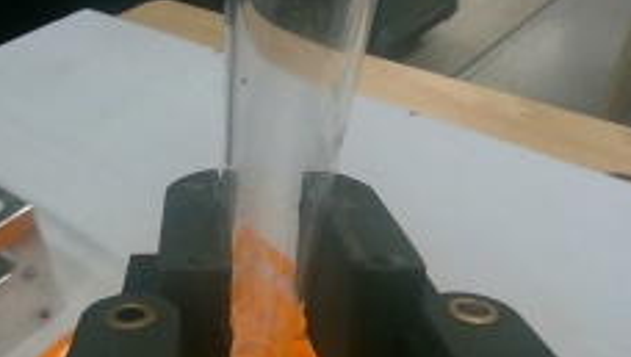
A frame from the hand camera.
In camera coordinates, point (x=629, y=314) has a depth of 0.327 m.
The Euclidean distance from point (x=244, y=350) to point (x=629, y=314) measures 0.288 m.
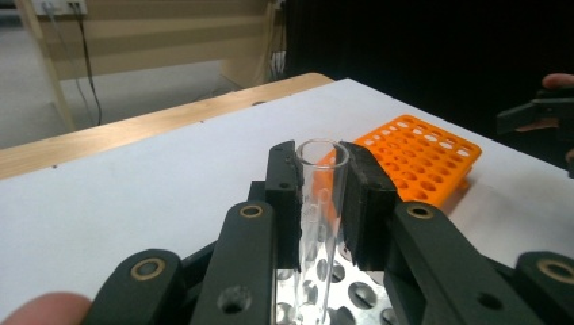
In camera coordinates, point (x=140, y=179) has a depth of 0.349 m.
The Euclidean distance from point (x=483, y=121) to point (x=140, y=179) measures 1.139 m.
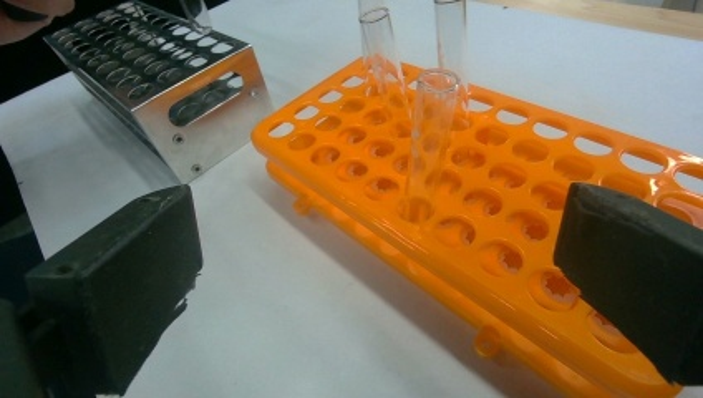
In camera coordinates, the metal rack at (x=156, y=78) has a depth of 0.262 m.
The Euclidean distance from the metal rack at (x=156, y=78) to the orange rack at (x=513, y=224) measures 0.257 m.
